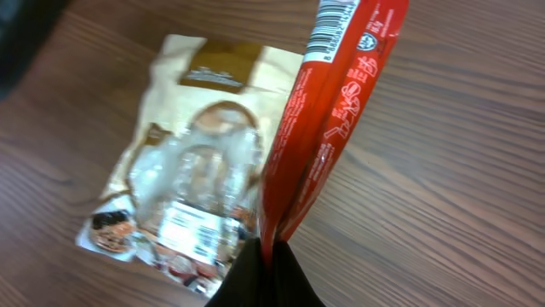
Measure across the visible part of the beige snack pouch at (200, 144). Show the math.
Actual size ≈ 21.9 cm
Edges: (153, 265), (241, 42)
Size in the image = √((241 - 153)² + (265 - 42)²) = 240 px
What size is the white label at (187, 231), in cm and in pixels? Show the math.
Actual size ≈ 4.8 cm
Edges: (163, 223), (218, 242)
Size in the image = √((218 - 163)² + (242 - 223)²) = 58 px
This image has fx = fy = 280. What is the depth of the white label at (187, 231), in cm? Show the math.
Distance from the camera = focal length × actual size / size in the image = 280 × 4.8 / 58 = 23.2 cm
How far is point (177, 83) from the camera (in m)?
0.260
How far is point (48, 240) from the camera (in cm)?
28.3
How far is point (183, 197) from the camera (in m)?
0.231
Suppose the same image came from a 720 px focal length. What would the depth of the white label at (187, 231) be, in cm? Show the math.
Distance from the camera = focal length × actual size / size in the image = 720 × 4.8 / 58 = 59.6 cm
